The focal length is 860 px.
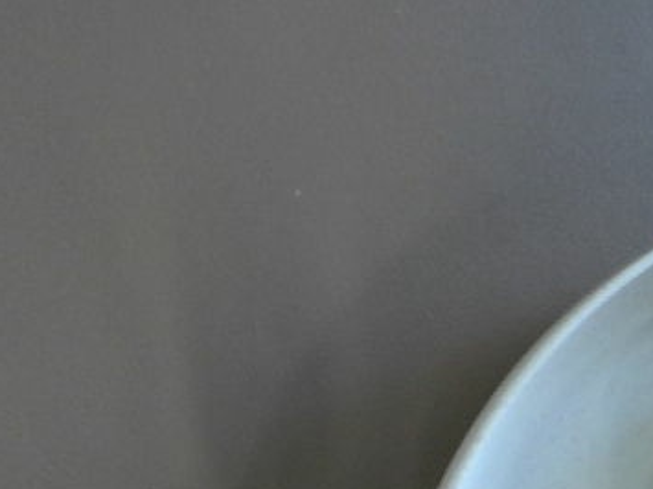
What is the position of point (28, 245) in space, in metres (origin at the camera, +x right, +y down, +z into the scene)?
(-0.056, 0.000, 0.160)

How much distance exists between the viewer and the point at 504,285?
0.582 ft

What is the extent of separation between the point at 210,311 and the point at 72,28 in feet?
0.198

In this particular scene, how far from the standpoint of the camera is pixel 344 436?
170 millimetres

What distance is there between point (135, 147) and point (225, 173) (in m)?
0.018

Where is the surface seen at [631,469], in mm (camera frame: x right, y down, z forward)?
(62, 46, 176)

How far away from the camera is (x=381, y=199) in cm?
17.3

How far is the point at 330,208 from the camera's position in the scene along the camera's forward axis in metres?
0.171

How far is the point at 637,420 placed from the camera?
0.579ft

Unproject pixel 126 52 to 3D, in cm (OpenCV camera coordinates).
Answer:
(-3.9, -3.7, 16.4)

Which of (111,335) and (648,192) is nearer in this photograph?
(111,335)

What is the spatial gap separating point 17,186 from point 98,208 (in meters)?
0.015

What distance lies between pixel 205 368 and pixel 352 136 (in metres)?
0.054

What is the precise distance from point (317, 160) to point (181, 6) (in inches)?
1.58

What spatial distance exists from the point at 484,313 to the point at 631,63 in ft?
0.207

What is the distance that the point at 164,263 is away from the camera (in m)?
0.164

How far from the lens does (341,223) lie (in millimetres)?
171

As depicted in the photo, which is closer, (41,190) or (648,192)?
(41,190)

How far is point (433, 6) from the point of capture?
17.6 centimetres

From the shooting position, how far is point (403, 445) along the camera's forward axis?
0.172 meters
